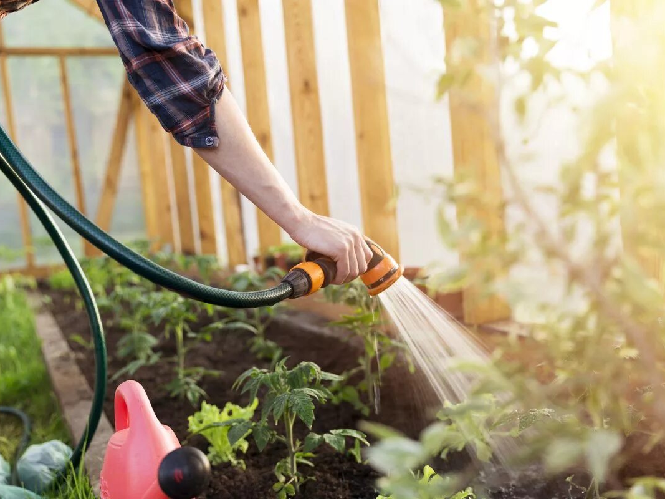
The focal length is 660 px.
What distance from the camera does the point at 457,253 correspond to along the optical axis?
253 cm

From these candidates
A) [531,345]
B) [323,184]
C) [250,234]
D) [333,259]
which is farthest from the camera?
[250,234]

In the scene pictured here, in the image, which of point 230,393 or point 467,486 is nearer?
point 467,486

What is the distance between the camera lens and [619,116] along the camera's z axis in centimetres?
57

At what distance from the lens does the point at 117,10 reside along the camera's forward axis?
1.17 metres

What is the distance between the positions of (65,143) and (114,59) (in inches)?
39.0

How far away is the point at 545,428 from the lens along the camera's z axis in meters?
0.62

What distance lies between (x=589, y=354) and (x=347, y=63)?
275cm

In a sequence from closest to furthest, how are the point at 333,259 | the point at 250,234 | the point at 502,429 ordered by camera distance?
the point at 333,259, the point at 502,429, the point at 250,234

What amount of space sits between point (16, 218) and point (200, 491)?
625 centimetres

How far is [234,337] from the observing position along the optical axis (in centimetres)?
311

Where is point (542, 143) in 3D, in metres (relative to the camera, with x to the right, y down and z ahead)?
(0.66, -0.33, 2.05)

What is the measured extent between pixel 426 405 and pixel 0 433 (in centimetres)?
149

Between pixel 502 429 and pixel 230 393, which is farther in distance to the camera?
pixel 230 393

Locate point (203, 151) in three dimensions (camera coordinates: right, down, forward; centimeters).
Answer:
(-24, -19, 125)

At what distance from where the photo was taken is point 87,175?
22.1 feet

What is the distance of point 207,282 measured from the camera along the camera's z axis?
11.4 ft

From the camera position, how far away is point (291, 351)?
8.76ft

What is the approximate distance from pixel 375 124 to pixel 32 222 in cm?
490

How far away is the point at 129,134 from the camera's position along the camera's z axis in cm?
687

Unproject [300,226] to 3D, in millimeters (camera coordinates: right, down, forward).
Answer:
(-63, -45, 1278)

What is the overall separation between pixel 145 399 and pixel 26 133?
6.08 metres

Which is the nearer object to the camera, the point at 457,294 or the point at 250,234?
the point at 457,294
